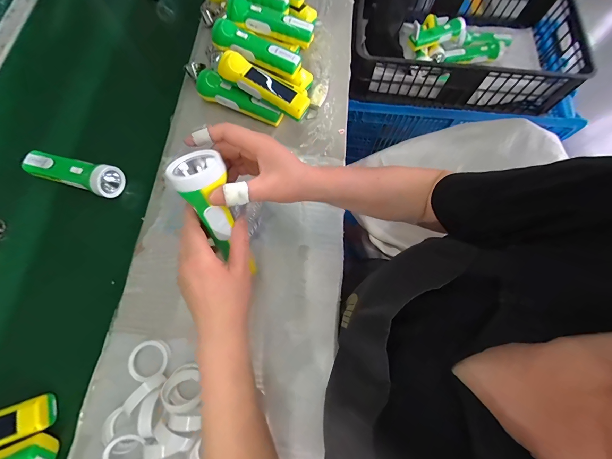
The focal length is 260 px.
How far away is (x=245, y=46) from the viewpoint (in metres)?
0.473

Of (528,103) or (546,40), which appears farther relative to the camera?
(546,40)

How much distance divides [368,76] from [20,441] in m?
0.930

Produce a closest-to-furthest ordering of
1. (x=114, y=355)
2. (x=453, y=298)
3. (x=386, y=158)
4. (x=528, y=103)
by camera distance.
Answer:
1. (x=453, y=298)
2. (x=114, y=355)
3. (x=386, y=158)
4. (x=528, y=103)

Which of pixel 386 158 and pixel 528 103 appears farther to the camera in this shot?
pixel 528 103

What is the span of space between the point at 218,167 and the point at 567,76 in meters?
0.878

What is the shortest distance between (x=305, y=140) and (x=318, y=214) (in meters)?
0.152

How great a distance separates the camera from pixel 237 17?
0.497m

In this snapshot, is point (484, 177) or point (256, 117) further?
point (256, 117)

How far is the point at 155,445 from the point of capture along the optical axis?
0.311 m

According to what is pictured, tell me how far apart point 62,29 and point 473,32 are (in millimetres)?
1141

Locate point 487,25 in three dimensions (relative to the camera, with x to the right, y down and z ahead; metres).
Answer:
(0.556, -0.624, 0.805)

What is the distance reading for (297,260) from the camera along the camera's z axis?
16.76 inches

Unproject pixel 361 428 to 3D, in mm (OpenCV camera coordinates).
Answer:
(43, 153, 203)

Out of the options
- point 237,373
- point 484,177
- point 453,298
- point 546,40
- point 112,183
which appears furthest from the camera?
point 546,40

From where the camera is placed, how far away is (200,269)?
10.06 inches

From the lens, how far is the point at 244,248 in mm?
294

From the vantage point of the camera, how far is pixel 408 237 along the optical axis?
62.3cm

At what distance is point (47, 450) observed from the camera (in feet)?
1.124

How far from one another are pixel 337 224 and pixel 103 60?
840mm

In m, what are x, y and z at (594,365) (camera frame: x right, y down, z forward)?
(0.160, 0.076, 0.146)

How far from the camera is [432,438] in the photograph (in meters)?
0.173

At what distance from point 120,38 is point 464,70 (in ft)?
3.026
